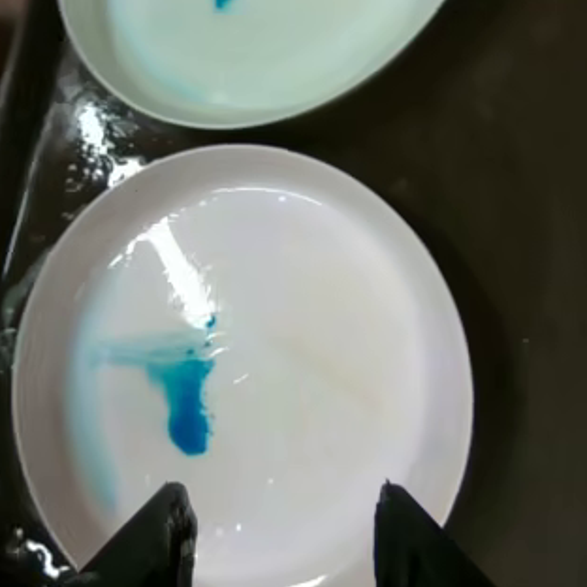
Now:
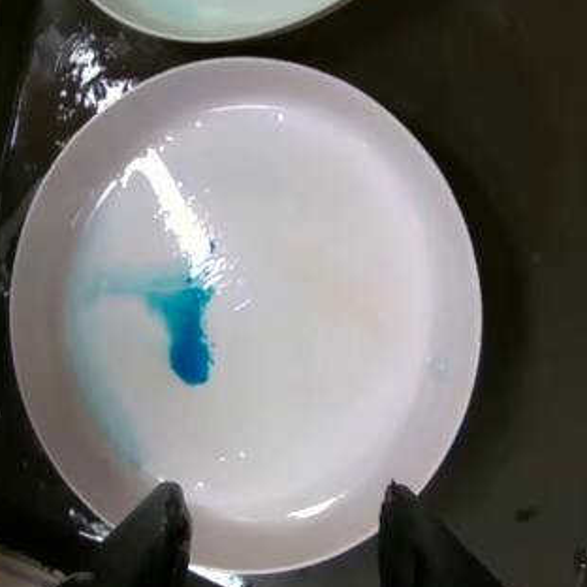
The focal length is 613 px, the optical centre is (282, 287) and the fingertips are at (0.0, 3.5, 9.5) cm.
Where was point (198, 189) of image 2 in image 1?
[202, 264]
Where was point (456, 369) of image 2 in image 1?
[449, 448]
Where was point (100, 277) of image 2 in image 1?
[102, 345]
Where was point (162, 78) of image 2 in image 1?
[170, 160]
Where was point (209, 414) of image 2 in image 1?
[206, 485]
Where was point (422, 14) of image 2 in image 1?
[418, 109]
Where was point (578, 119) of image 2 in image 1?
[563, 211]
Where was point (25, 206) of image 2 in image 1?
[34, 271]
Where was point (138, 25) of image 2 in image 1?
[147, 109]
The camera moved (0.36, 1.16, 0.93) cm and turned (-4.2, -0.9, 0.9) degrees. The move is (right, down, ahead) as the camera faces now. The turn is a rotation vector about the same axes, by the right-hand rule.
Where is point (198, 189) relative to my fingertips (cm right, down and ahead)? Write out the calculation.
Same point in image 1: (202, 264)
Lens distortion: small
Without the rotation = (202, 264) rotated by (4.2, 0.9, -0.9) degrees = (211, 220)
Parallax in y = 220 − 189 = 31 px
Pixels from centre = 220 − 287 = -67 px
Depth = (focal length × move down − pixels from centre × move ahead) / parallax = (613 × 1.16 − (-67) × 0.93) / 31 = (711.08 − (-62.31)) / 31 = 773.39 / 31 = 24.9 cm
Right of the camera = (x − centre x) × depth / focal length = (198 − 282) × 24.9 / 613 = -3.4 cm
Down from the camera = (y − centre y) × depth / focal length = (189 − 287) × 24.9 / 613 = -4.0 cm
Offset = (right, down, depth) − fingertips = (-3.4, -4.0, 24.9) − (0.0, 3.5, 9.5) = (-3.4, -7.5, 15.4) cm
Would the fingertips close on that exact spot? no
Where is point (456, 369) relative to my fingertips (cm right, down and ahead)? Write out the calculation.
Same point in image 1: (449, 448)
Lens distortion: small
Without the rotation = (449, 448) rotated by (4.2, 0.9, -0.9) degrees = (459, 399)
Parallax in y = 399 − 369 = 30 px
Pixels from centre = 399 − 287 = 112 px
Depth = (focal length × move down − pixels from centre × move ahead) / parallax = (613 × 1.16 − 112 × 0.93) / 30 = (711.08 − 104.16) / 30 = 606.92 / 30 = 20.2 cm
Right of the camera = (x − centre x) × depth / focal length = (456 − 282) × 20.2 / 613 = 5.7 cm
Down from the camera = (y − centre y) × depth / focal length = (369 − 287) × 20.2 / 613 = 2.7 cm
Offset = (right, down, depth) − fingertips = (5.7, 2.7, 20.2) − (0.0, 3.5, 9.5) = (5.7, -0.8, 10.7) cm
Would the fingertips close on that exact spot? no
